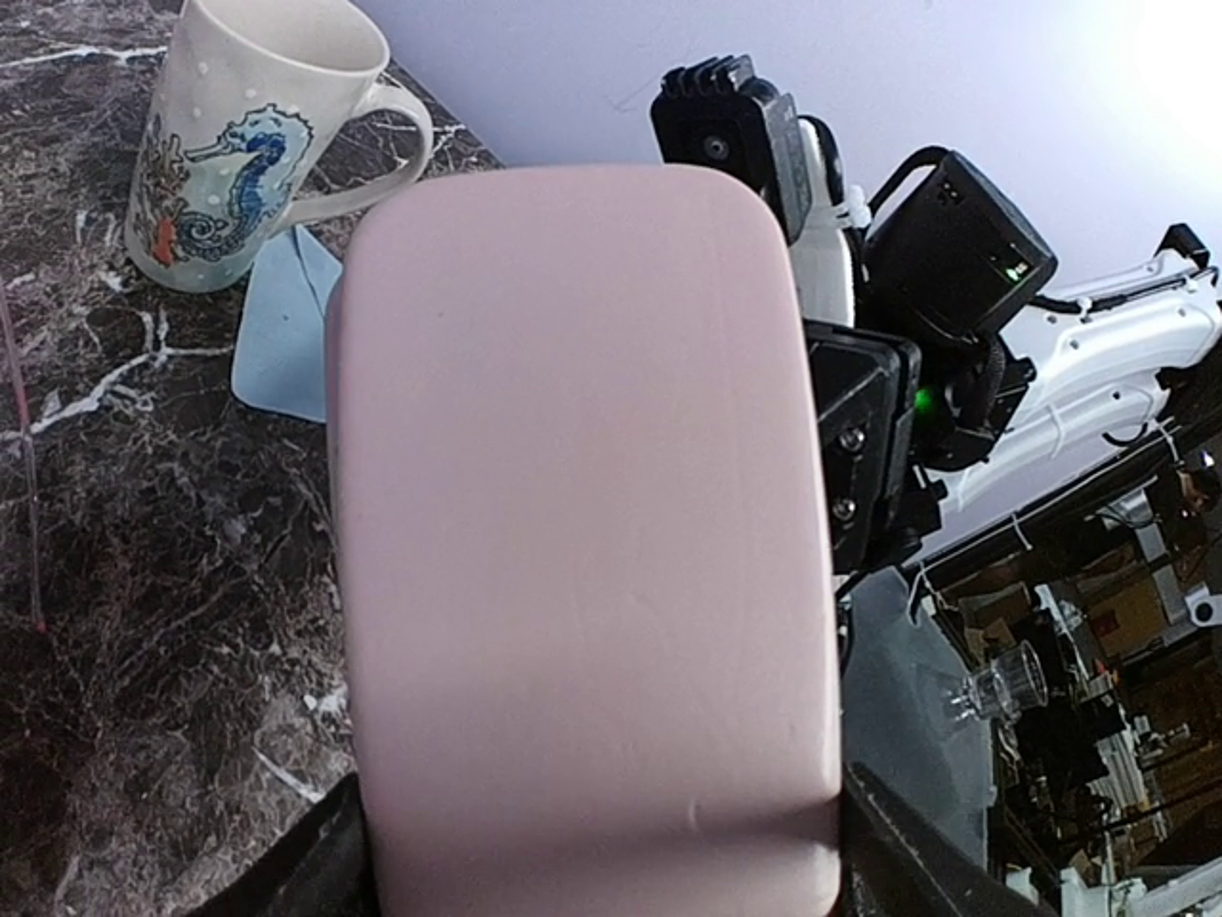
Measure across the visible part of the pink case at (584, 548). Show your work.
True size: about 6.7 cm
Endpoints: (341, 566), (826, 531)
Apparent size = sqrt((826 - 341)^2 + (566 - 531)^2) = 486 px
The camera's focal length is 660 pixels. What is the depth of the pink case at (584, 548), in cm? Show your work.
Distance from the camera = focal length * true size / apparent size = 660 * 6.7 / 486 = 9.1 cm
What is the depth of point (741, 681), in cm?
8.3
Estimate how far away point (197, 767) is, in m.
0.184
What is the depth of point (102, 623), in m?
0.183
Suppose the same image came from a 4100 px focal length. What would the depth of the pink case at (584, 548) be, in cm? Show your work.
Distance from the camera = focal length * true size / apparent size = 4100 * 6.7 / 486 = 56.5 cm
